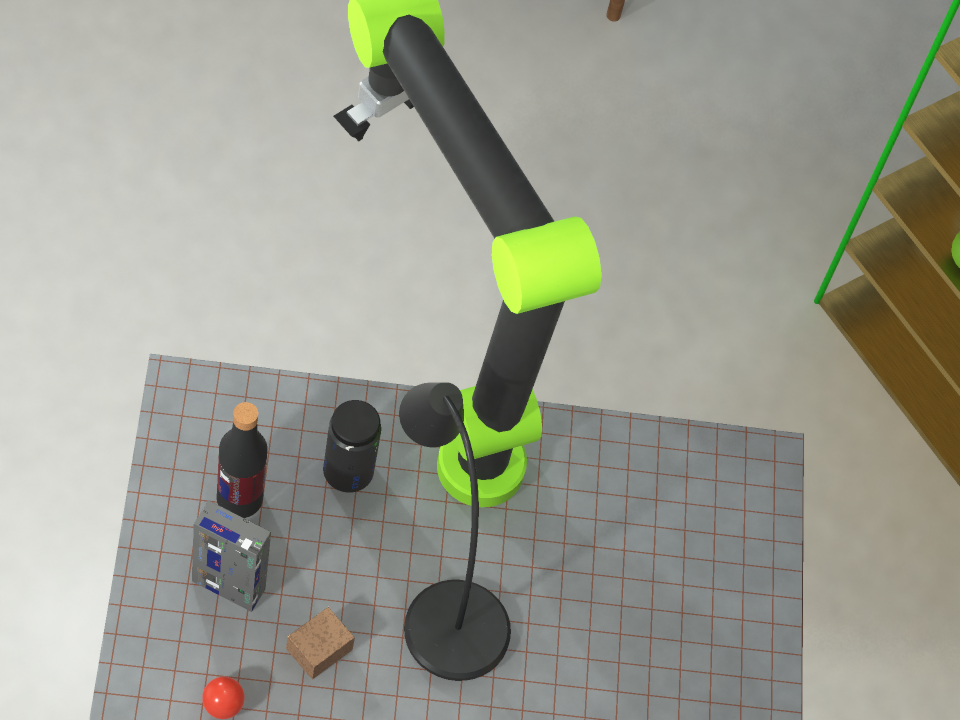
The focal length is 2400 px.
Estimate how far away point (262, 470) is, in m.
3.00
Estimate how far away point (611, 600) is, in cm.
309.2
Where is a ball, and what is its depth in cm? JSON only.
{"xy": [223, 697], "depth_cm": 291.0}
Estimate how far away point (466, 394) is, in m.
3.01
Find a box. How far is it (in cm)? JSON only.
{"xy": [320, 643], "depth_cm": 296.9}
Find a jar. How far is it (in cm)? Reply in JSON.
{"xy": [352, 446], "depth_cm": 301.1}
